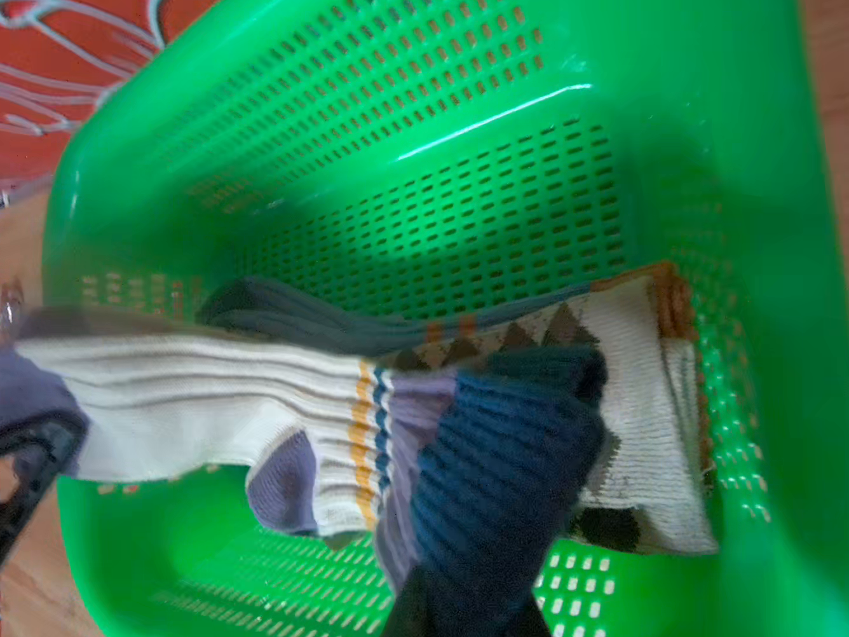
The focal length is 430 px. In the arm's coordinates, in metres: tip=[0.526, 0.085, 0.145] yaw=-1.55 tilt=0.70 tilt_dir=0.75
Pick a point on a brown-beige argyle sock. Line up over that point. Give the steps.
Brown-beige argyle sock: at (633, 360)
Spot straight below the gripper: (593, 469)
Error right in the image: about 0.025 m
Error up in the image: about 0.047 m
Image right, in the arm's axes = (cos(yaw), sin(yaw)) = (cos(-1.55), sin(-1.55)) = (0.021, -1.000)
Image up, in the arm's axes = (-sin(yaw), cos(yaw)) = (1.000, 0.021)
Move = error right * image right + error up * image up = 0.025 * (0.021, -1.000) + 0.047 * (1.000, 0.021) = (0.048, -0.024) m
New position = tip + move = (0.526, 0.085) + (0.048, -0.024) = (0.574, 0.061) m
Length of the move = sqrt(0.048^2 + (-0.024)^2) = 0.054 m
Lined up before the move (within 0.02 m)? 0.054 >= 0.02, so no
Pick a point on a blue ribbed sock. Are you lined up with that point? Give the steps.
Blue ribbed sock: at (296, 320)
Spot straight below the gripper: (593, 469)
Error right in the image: about -0.179 m
Error up in the image: about 0.070 m
Image right, in the arm's axes = (cos(yaw), sin(yaw)) = (cos(-1.55), sin(-1.55)) = (0.021, -1.000)
Image up, in the arm's axes = (-sin(yaw), cos(yaw)) = (1.000, 0.021)
Move = error right * image right + error up * image up = -0.179 * (0.021, -1.000) + 0.070 * (1.000, 0.021) = (0.066, 0.180) m
New position = tip + move = (0.526, 0.085) + (0.066, 0.180) = (0.592, 0.265) m
Length of the move = sqrt(0.066^2 + 0.180^2) = 0.192 m
Lined up (within 0.02 m)? 0.192 >= 0.02, so no
